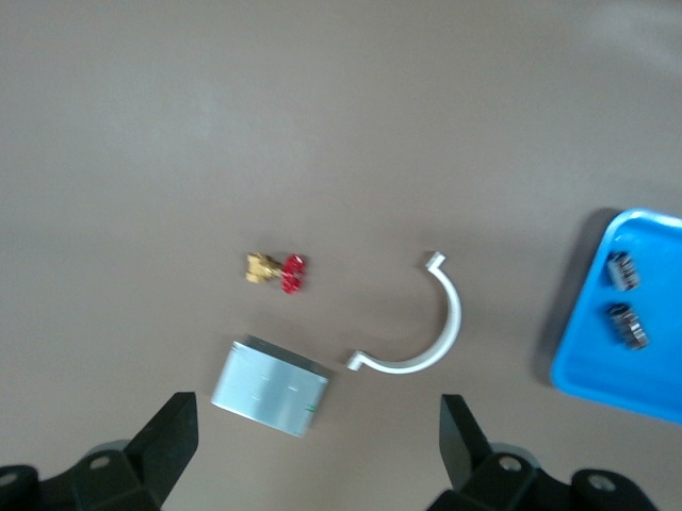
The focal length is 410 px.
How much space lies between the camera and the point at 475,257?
0.560m

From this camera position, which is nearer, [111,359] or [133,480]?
[133,480]

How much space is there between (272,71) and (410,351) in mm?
417

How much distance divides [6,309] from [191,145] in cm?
35.5

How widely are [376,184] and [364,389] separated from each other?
290 millimetres

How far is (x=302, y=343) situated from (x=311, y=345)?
0.014 metres

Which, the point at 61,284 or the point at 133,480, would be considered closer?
the point at 133,480

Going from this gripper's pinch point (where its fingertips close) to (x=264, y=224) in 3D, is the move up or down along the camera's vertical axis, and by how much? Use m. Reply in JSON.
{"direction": "up", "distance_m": 0.110}

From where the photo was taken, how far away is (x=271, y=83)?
20.53 inches

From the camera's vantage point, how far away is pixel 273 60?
51.6cm

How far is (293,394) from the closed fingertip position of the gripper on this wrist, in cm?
41.4

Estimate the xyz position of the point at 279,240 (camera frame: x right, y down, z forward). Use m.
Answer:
(-0.087, -0.027, 0.557)

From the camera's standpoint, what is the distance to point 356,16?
19.95 inches

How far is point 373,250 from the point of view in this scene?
0.559 m

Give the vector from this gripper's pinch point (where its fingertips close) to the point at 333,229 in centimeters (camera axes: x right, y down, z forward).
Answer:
(-0.5, -10.3, 39.0)

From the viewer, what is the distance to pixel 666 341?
579 millimetres

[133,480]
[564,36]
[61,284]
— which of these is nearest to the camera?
[133,480]

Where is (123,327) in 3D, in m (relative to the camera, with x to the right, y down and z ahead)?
(-0.313, 0.095, 0.581)

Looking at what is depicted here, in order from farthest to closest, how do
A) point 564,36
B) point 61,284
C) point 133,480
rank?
point 61,284 > point 564,36 > point 133,480

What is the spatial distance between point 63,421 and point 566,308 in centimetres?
74.8

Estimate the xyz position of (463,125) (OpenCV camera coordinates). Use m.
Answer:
(0.152, -0.174, 0.529)

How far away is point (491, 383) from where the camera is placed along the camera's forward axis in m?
0.593

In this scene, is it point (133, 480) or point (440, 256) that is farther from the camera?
point (440, 256)

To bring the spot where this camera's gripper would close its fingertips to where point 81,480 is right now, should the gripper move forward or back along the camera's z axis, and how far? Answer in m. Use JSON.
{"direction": "back", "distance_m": 0.067}

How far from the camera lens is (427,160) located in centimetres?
53.7

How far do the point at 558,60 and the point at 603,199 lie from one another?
0.189m

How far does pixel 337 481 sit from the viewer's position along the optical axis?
62.3 centimetres
